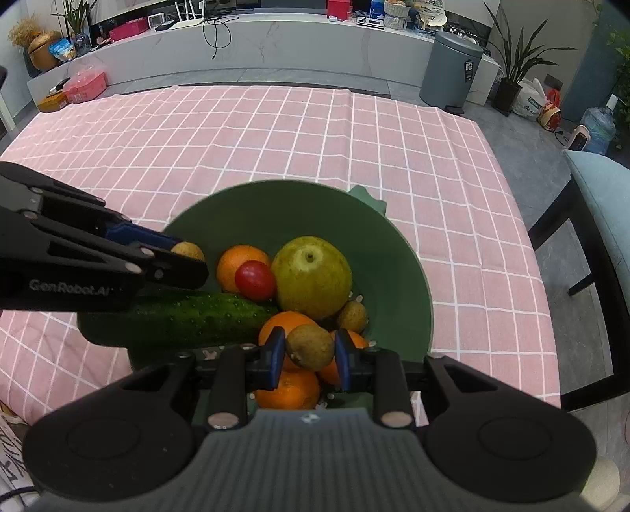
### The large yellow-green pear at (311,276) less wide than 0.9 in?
no

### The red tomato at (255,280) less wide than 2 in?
yes

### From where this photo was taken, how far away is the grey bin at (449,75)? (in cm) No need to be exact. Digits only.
107

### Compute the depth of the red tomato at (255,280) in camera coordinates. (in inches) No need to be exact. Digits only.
7

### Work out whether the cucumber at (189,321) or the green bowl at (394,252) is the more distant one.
green bowl

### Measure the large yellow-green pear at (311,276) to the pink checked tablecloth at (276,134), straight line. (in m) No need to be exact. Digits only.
0.24

